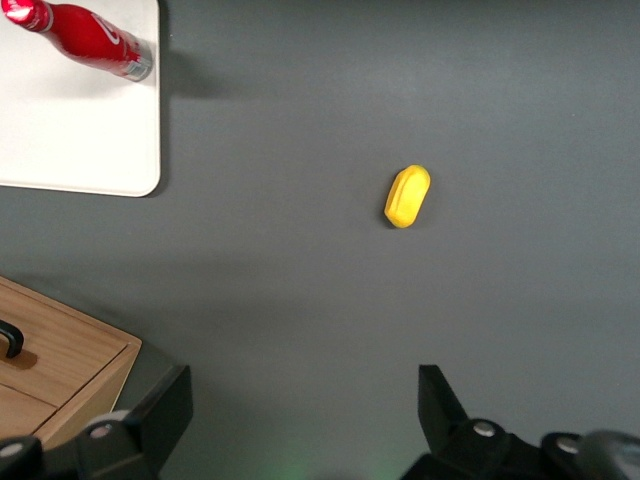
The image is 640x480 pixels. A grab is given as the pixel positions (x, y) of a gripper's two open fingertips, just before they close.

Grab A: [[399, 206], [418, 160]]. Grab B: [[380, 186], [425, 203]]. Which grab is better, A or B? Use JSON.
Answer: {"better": "B", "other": "finger_hits_object"}

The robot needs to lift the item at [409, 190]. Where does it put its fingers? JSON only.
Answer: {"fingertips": [[385, 222], [425, 166]]}

